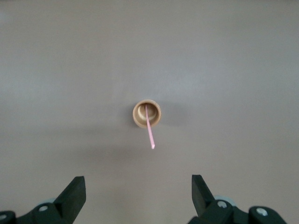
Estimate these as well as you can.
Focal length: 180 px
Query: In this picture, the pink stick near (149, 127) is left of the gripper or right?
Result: right
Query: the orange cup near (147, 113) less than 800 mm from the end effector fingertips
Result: Yes.
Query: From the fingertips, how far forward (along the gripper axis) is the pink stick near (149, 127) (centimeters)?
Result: 37
